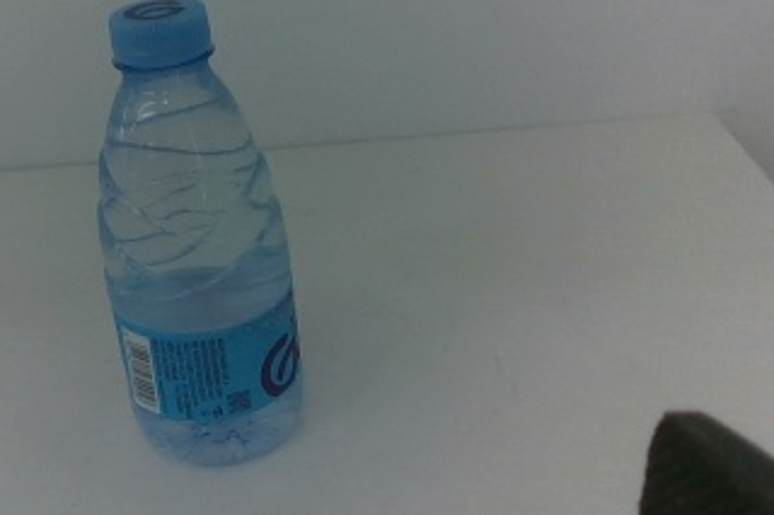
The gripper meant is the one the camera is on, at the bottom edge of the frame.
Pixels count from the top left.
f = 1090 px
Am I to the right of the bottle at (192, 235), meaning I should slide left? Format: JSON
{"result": true}
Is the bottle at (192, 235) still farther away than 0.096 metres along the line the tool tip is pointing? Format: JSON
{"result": true}
